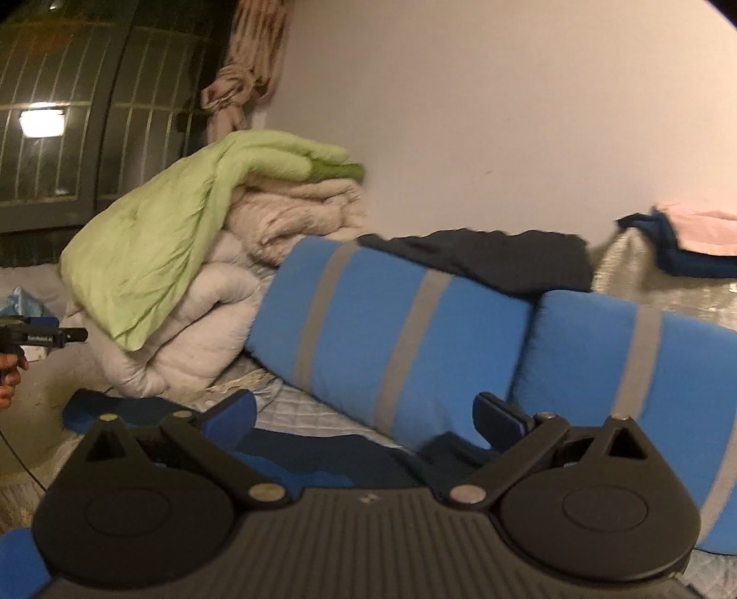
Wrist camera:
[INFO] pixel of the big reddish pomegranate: Not found.
[INFO] the quilted grey sheet at (295, 401) range from camera: 698 mm.
[INFO] farther of the point at (422, 112) and the blue striped cushions at (392, 332): The point at (422, 112).
